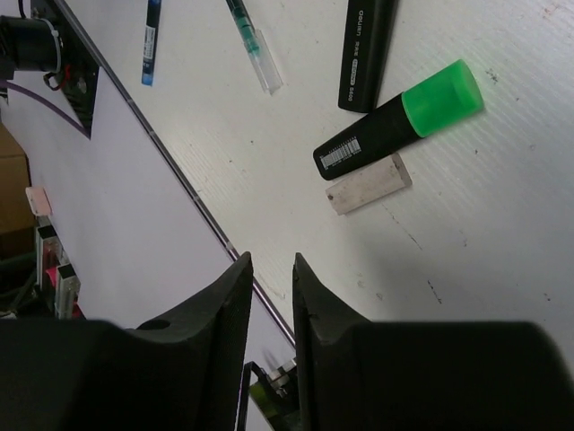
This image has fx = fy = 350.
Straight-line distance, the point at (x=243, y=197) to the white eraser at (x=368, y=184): 13.5 centimetres.
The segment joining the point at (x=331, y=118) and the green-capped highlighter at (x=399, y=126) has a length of 5.7 centimetres.
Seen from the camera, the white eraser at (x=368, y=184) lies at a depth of 21.8 centimetres.
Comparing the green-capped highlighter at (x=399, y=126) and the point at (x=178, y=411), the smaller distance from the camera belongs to the point at (x=178, y=411).
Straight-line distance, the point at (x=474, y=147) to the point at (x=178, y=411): 18.4 centimetres.
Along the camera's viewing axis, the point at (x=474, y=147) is 18.3 centimetres out.
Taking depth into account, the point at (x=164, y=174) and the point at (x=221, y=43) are 16.7 centimetres apart.
